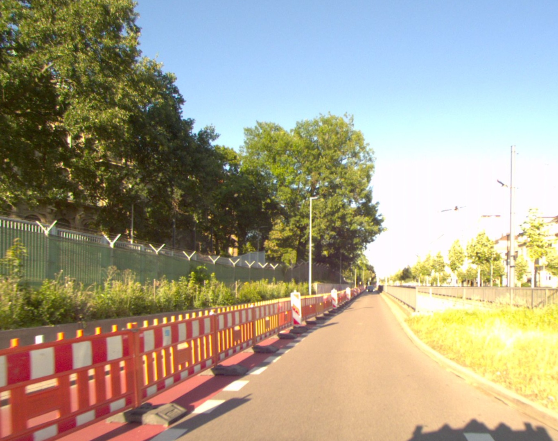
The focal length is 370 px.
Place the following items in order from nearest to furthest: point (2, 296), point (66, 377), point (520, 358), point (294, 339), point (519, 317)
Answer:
point (66, 377) < point (520, 358) < point (2, 296) < point (294, 339) < point (519, 317)

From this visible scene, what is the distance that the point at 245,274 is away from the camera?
24.3 m

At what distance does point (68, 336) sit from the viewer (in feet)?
26.9

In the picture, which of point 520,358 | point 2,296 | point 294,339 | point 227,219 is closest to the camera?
point 520,358

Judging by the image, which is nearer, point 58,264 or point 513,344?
point 513,344

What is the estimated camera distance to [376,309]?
2343 cm

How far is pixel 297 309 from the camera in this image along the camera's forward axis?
11.7m

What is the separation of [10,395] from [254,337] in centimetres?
569

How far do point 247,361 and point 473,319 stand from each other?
8.29 meters

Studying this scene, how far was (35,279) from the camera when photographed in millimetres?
11438

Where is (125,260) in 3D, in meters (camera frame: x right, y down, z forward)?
(-5.48, 1.57, 14.72)

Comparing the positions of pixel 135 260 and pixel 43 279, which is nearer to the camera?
pixel 43 279

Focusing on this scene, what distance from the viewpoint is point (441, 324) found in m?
11.1

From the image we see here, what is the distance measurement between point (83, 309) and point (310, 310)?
8975 mm

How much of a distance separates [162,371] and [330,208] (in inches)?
1488

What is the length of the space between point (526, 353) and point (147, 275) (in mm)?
13634

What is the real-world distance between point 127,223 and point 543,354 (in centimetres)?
2251

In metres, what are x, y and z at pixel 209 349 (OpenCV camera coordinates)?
(-1.14, 2.20, 6.28)

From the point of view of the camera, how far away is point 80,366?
3.88 metres

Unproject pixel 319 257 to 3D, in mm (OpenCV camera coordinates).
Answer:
(6776, 5968, 59238)

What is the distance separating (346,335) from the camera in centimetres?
1172

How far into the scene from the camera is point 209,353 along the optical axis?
628 cm
